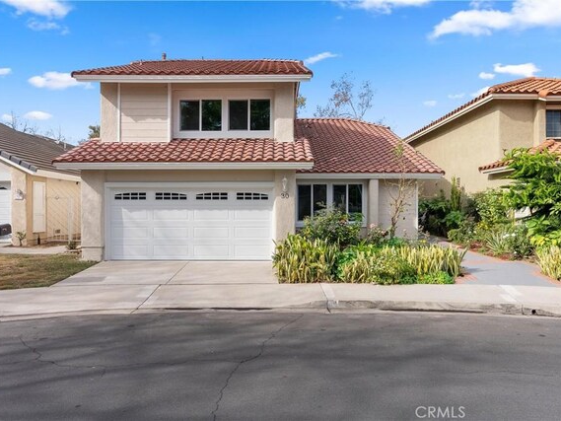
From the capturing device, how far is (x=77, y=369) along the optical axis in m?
5.34

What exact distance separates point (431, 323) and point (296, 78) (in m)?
8.76

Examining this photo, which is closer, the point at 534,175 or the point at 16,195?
the point at 534,175

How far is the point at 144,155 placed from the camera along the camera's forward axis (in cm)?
1328

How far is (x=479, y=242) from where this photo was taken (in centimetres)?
1681

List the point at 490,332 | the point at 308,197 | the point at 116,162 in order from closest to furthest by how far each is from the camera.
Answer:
the point at 490,332 < the point at 116,162 < the point at 308,197

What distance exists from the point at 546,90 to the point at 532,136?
175 centimetres

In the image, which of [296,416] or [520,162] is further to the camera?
[520,162]

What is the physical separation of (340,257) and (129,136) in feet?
26.2

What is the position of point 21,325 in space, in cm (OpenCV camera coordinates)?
(-422, 188, 734)

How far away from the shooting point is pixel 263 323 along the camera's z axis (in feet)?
24.4

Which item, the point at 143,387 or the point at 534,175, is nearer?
the point at 143,387

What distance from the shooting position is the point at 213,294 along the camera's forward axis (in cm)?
950

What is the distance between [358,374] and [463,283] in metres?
6.33

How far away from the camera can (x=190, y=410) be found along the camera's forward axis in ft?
14.0

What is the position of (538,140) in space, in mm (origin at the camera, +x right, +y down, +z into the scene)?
(9894, -2683, 17656)

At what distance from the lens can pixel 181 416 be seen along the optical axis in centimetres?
416

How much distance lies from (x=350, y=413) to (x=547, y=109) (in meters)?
17.8

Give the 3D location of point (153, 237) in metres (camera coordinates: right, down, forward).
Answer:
(-3.84, 0.80, 13.70)

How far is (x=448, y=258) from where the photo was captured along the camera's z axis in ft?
36.9

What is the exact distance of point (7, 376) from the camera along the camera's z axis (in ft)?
16.8

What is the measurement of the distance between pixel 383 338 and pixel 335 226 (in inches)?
244

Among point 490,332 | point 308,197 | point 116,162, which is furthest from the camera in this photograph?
point 308,197
